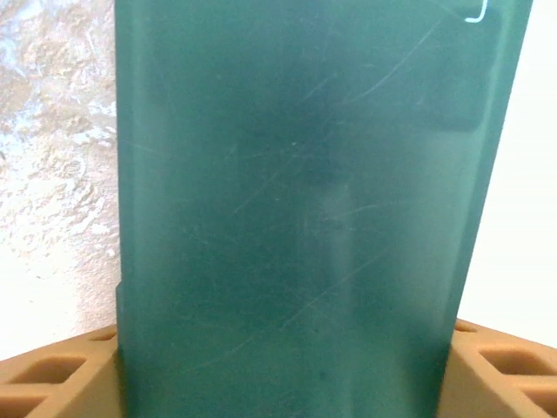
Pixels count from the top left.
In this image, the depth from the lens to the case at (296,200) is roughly six centimetres.
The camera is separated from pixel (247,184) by six centimetres.
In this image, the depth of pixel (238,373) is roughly seven centimetres.
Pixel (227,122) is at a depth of six centimetres.
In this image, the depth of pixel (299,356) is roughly seven centimetres.
